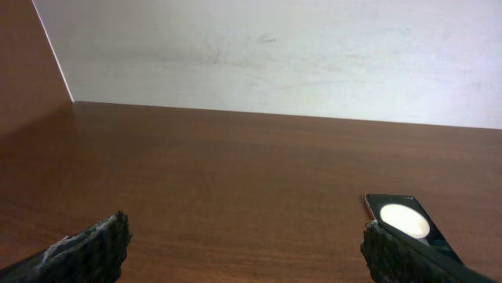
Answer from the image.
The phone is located 32 cm from the end effector's fingertips.
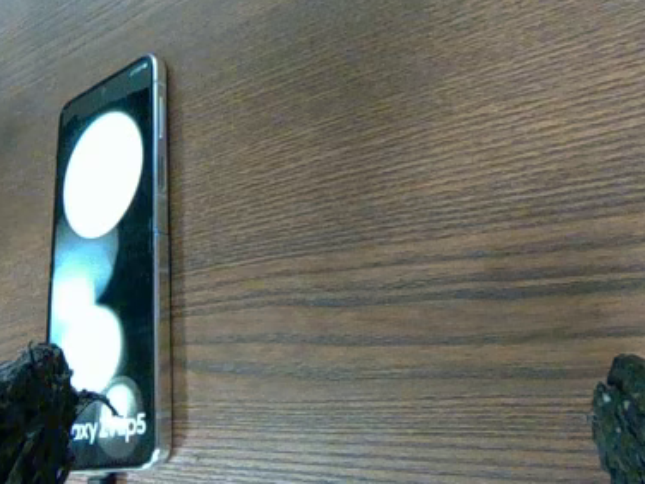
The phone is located 15 cm from the end effector's fingertips.
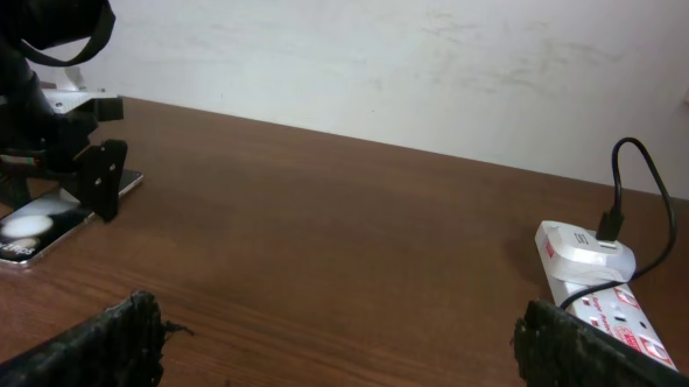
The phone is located 38 cm from the end effector's fingertips.
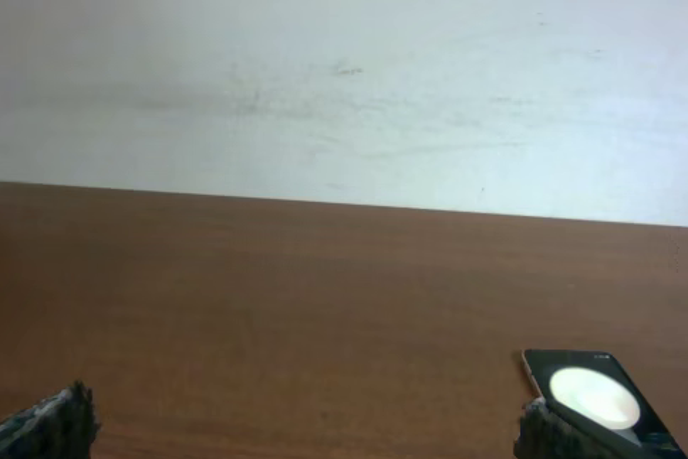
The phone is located 32 cm from the end effector's fingertips.
